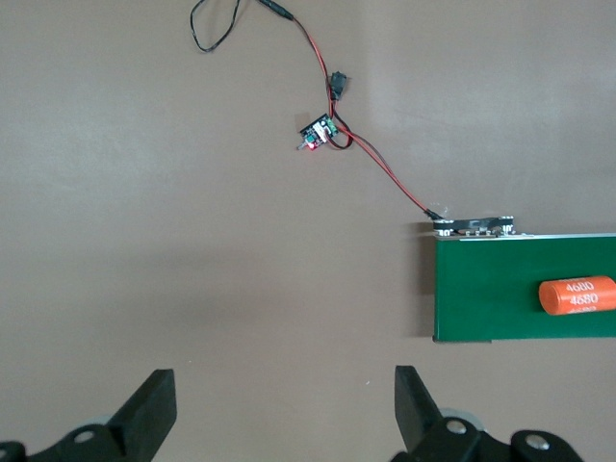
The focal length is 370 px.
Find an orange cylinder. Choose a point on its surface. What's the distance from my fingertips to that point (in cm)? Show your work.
Where the fingertips would meet: pixel (287, 376), depth ≈ 16.4 cm
Orange cylinder: pixel (580, 294), depth ≈ 49.0 cm
Forward = object depth - fingertip depth = 49.0 - 16.4 = 32.6 cm
Right of the fingertips ≈ 36.8 cm
Down from the fingertips ≈ 1.6 cm
Straight-line distance = √(forward² + right² + down²) = √(32.6² + 36.8² + 1.6²) = 49.2 cm
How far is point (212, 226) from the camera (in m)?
0.601
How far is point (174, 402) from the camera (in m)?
0.154
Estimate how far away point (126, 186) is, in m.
0.598
